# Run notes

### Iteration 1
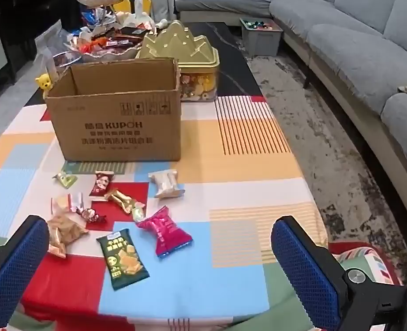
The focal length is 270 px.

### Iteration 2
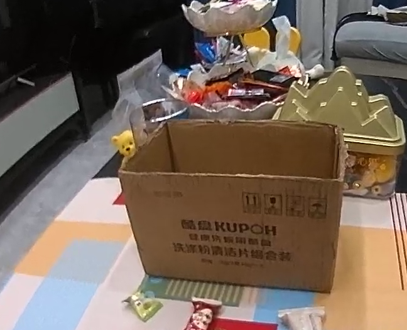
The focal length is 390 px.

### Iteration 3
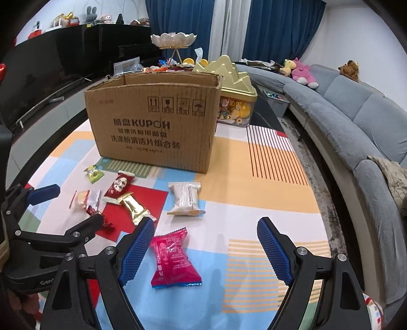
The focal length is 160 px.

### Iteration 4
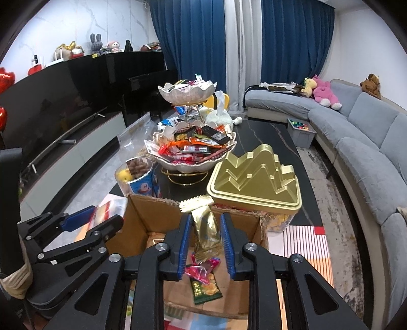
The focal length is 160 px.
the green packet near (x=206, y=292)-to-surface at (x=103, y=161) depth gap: 113.3 centimetres
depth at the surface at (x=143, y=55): 157.9 centimetres
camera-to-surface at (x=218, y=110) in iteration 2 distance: 66.4 centimetres
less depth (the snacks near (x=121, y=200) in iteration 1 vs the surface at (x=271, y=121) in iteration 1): the snacks near (x=121, y=200) in iteration 1
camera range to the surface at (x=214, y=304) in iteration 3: 13.6 centimetres
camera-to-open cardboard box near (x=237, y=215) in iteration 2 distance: 38.6 centimetres
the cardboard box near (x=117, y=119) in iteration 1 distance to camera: 43.3 centimetres
